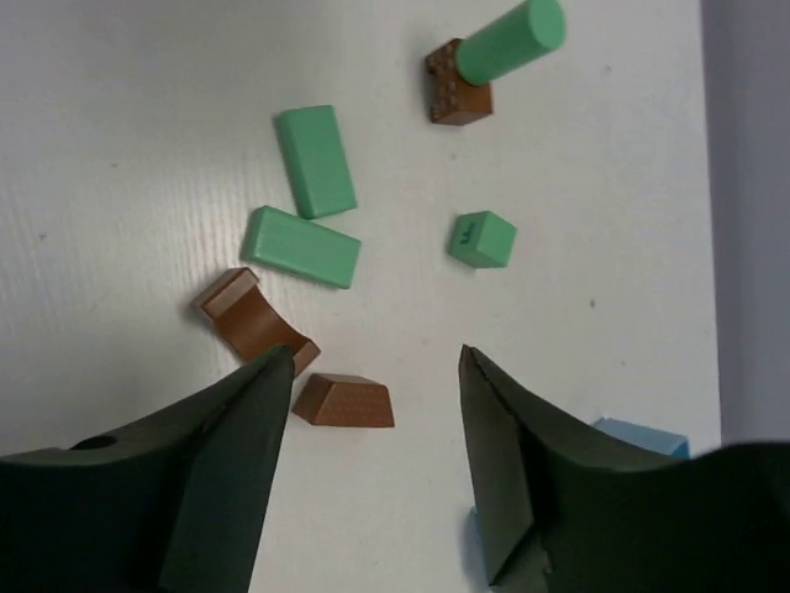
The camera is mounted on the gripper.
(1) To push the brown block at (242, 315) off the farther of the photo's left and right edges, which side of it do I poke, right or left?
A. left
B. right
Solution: A. left
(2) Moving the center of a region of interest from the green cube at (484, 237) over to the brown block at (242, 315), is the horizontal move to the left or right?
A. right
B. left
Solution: B. left
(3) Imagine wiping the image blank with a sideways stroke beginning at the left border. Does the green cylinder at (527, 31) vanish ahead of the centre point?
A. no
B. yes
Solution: A. no
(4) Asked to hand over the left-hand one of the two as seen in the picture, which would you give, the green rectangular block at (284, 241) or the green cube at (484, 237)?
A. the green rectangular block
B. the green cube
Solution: A. the green rectangular block
